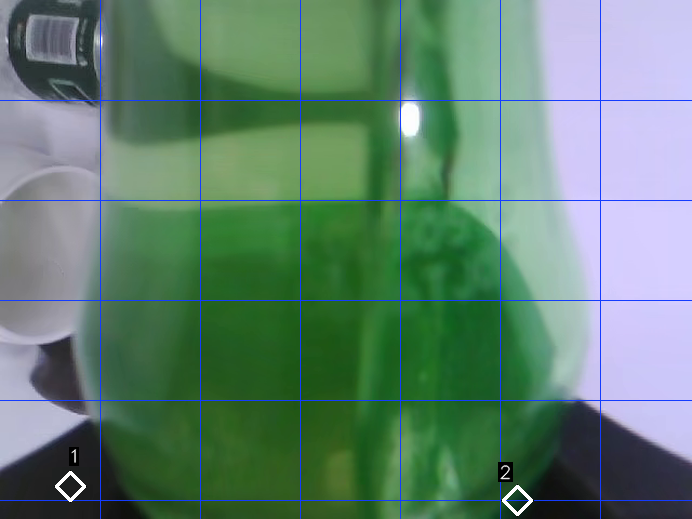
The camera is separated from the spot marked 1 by six centimetres.
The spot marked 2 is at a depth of seven centimetres.
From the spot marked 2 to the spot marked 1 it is five centimetres.
